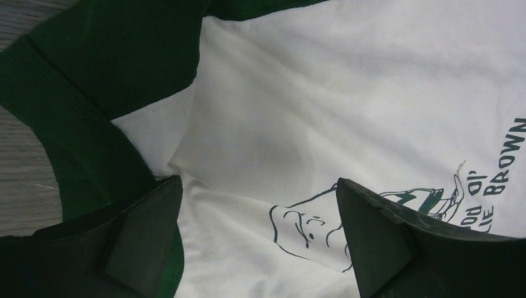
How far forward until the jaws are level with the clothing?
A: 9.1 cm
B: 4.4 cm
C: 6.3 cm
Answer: B
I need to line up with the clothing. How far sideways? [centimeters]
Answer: 0.4 cm to the right
